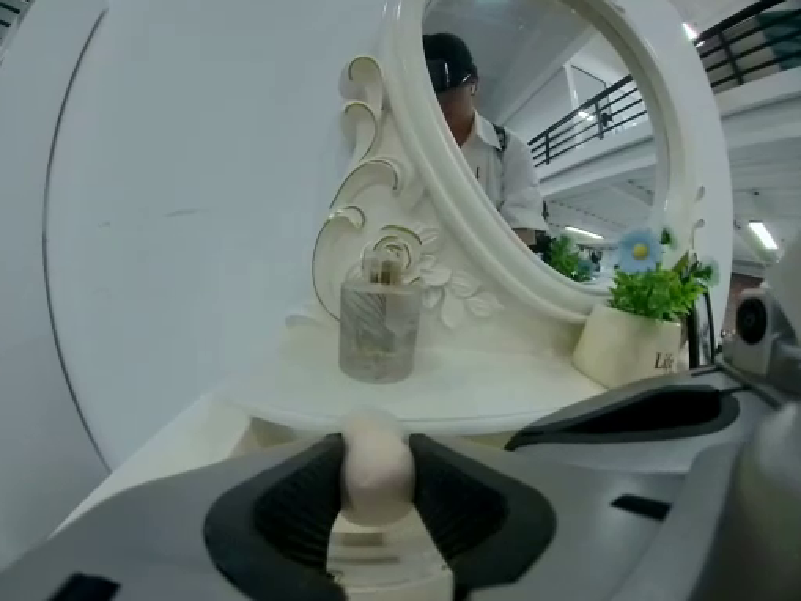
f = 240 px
<question>Tell me if the bottle @ <381, 312> would slide into a 14 cm opening without touching the sides.</question>
<answer>yep</answer>
<question>In the real world, how long is the bottle @ <381, 312>?</question>
<answer>around 10.5 cm</answer>
